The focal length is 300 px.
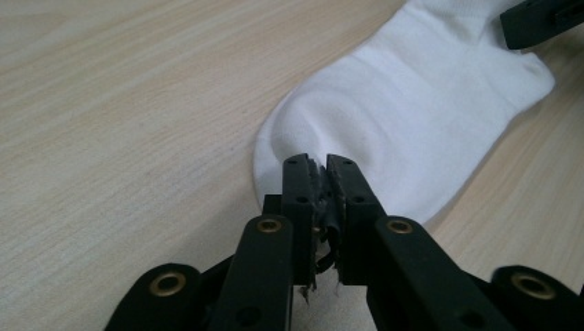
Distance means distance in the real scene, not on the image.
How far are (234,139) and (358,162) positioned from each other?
0.051 metres

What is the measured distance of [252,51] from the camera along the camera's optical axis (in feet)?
0.490

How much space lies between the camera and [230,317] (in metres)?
0.046

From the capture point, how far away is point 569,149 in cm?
16.6

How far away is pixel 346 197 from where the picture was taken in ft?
0.249

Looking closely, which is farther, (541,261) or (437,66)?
(437,66)

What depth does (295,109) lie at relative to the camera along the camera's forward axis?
4.66 inches

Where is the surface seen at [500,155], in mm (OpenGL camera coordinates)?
(108, 5, -153)

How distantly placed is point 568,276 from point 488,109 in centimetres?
8.5

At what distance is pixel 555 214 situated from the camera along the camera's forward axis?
0.470ft

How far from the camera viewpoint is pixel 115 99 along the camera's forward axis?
4.80 inches

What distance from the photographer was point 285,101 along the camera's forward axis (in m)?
0.138

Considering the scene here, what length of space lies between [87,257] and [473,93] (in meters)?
0.190

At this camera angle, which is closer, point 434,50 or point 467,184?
point 467,184

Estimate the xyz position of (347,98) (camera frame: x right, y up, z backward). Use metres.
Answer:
(0.024, 0.029, -0.131)

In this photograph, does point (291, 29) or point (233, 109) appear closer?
point (233, 109)

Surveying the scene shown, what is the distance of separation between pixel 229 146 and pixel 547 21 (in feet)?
0.573

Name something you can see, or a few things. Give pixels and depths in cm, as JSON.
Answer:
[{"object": "sock", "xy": [419, 112], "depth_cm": 14.8}]
